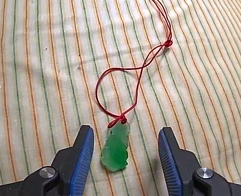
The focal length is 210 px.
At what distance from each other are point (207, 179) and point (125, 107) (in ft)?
0.258

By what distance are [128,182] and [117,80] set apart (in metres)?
0.068

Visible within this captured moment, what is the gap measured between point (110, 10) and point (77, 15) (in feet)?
0.093

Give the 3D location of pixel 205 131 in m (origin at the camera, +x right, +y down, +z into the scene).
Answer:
(0.063, 0.026, 0.151)

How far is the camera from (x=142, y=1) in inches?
7.00

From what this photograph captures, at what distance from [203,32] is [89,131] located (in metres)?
0.145

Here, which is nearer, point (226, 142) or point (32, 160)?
point (32, 160)

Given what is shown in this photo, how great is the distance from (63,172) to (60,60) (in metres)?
0.085

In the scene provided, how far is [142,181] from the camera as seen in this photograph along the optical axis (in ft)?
0.421

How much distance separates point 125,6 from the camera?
6.73 inches

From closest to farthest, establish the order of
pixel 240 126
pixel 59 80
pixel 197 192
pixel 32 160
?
pixel 197 192
pixel 32 160
pixel 59 80
pixel 240 126

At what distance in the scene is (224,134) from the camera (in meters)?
0.155

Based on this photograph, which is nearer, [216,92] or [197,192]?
[197,192]

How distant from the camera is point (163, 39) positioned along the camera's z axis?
0.170m

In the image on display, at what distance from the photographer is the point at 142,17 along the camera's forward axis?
17.1 centimetres

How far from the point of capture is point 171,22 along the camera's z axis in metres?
0.178

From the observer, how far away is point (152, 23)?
17.2cm

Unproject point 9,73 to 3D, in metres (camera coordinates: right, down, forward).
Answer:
(-0.075, -0.015, 0.128)

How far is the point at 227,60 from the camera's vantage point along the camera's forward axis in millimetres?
183

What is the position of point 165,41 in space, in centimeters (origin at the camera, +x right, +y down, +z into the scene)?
(3.6, -4.4, 16.1)

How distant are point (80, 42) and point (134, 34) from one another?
4.3 cm

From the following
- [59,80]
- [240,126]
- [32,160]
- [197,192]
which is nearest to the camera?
[197,192]

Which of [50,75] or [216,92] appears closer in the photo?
[50,75]
